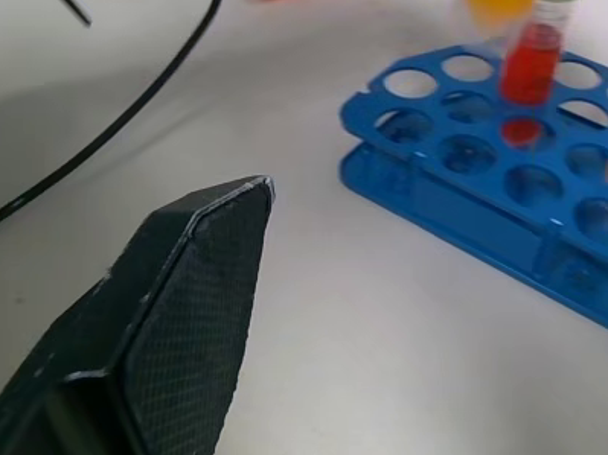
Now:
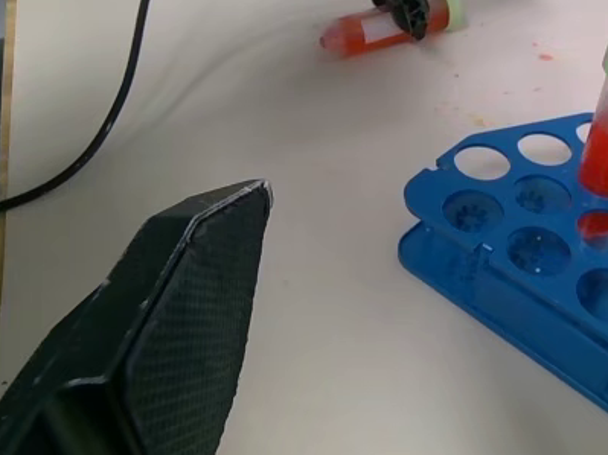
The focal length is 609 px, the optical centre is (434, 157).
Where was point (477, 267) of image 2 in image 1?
[413, 173]
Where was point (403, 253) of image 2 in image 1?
[344, 173]
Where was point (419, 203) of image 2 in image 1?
[355, 122]
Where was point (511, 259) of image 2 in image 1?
[443, 163]
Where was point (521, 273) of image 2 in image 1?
[453, 174]
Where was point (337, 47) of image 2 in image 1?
out of view
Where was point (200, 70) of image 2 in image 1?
[124, 20]
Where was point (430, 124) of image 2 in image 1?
[359, 56]
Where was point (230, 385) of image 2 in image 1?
on the gripper
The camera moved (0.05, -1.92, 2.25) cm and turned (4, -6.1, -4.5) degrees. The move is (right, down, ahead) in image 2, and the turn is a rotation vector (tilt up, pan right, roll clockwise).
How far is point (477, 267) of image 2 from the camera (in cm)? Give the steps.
Same point in image 1: (413, 173)
Lens distortion: small
With the camera's turn undone = (413, 173) rotated by (-4, 6.1, 4.5) degrees = (475, 217)
Parallax in y = 217 − 267 = -50 px
Pixels from centre = 217 − 157 = 60 px
Depth = (focal length × move down − pixels from centre × move ahead) ÷ parallax = (609 × (-1.92) − 60 × 2.25) ÷ (-50) = (-1169.28 − 135) ÷ (-50) = -1304.28 ÷ (-50) = 26.1 cm
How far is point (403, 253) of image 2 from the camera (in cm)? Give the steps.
Same point in image 1: (344, 173)
Lens distortion: small
With the camera's turn undone = (344, 173) rotated by (-4, 6.1, 4.5) degrees = (407, 211)
Parallax in y = 211 − 253 = -42 px
Pixels from centre = 211 − 157 = 54 px
Depth = (focal length × move down − pixels from centre × move ahead) ÷ parallax = (609 × (-1.92) − 54 × 2.25) ÷ (-42) = (-1169.28 − 121.5) ÷ (-42) = -1290.78 ÷ (-42) = 30.7 cm
